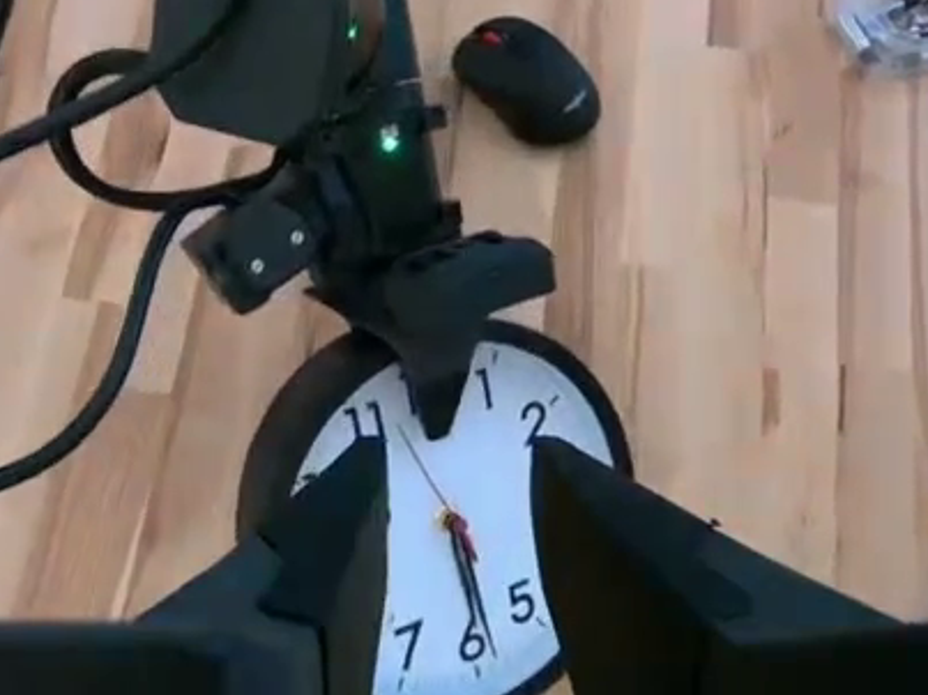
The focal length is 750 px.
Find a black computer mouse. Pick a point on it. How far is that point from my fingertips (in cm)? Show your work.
Where the fingertips would meet: at (466, 478), depth ≈ 11.0 cm
Black computer mouse: at (521, 72), depth ≈ 47.6 cm
Ahead = object depth − fingertip depth = 47.6 − 11.0 = 36.6 cm
Right of the fingertips ≈ 6.9 cm
Down from the fingertips ≈ -19.6 cm
Total distance = √(ahead² + right² + down²) = √(36.6² + 6.9² + (-19.6)²) = 42.1 cm
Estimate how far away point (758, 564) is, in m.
0.068
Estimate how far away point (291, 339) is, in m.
0.466
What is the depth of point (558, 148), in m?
0.494
